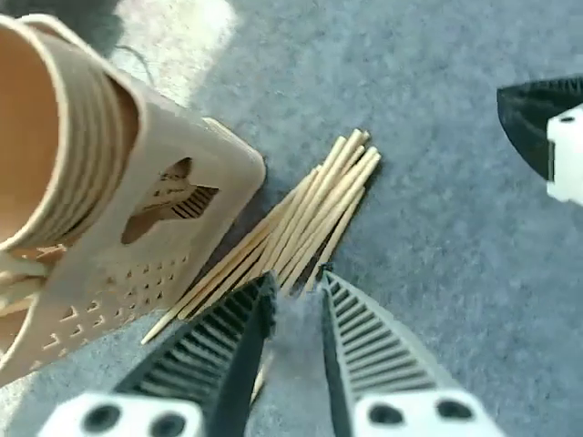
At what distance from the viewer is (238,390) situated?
98 millimetres

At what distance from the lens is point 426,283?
0.272 meters

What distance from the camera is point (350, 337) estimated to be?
0.100m

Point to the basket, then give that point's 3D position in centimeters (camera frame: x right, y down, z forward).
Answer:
[109,273], at (-8.4, 2.5, 19.1)

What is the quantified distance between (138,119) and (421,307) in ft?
0.696

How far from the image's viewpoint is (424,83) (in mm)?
273

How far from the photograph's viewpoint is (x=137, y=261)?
208 mm

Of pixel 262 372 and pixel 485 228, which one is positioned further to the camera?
pixel 262 372

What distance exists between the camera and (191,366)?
9.1 cm

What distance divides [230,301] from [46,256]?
0.262 feet

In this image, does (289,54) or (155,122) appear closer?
(155,122)

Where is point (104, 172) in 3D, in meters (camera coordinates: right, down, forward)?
(-0.062, -0.016, 0.137)

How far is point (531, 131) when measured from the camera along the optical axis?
0.663 feet

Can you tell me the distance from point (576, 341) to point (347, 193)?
0.548 feet

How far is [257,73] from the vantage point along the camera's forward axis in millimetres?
300

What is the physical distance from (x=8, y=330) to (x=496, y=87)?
11.97 inches

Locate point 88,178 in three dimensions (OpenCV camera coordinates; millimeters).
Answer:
(-64, -13, 132)
